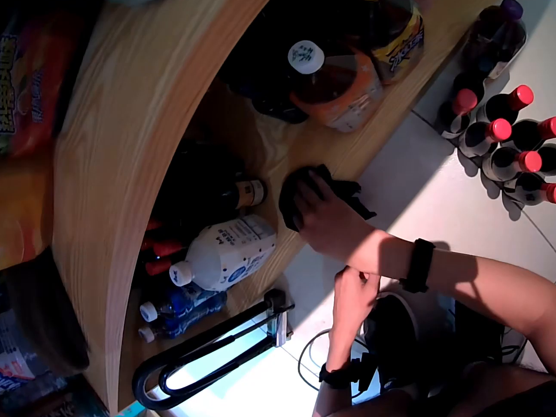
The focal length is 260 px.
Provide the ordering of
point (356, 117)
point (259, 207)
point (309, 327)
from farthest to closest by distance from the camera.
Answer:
point (309, 327) > point (259, 207) > point (356, 117)

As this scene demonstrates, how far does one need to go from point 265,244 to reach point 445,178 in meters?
0.32

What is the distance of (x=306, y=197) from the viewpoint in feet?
1.28

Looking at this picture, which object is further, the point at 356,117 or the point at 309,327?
the point at 309,327

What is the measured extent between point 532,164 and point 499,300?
0.16 m

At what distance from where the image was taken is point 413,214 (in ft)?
1.35

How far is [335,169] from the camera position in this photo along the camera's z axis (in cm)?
40.3

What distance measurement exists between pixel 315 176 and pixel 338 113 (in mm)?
140

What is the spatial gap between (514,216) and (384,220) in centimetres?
24.6

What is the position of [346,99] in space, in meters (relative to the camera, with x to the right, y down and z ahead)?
(0.069, -0.115, 0.255)

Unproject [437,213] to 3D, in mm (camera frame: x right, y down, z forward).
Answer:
(271, 7, 393)

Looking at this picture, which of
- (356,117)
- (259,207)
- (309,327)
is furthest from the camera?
(309,327)

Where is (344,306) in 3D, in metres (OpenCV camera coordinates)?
(0.099, 0.150, 0.374)

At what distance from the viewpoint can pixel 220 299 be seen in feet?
1.75

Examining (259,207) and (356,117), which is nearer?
(356,117)

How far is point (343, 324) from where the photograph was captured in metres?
0.36

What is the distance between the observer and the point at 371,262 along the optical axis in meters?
0.29

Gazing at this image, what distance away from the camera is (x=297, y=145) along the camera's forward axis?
17.03 inches

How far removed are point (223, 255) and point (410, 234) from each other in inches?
12.20

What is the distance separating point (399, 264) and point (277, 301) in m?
0.34

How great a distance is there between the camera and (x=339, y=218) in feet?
1.08

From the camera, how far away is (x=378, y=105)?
1.131 feet
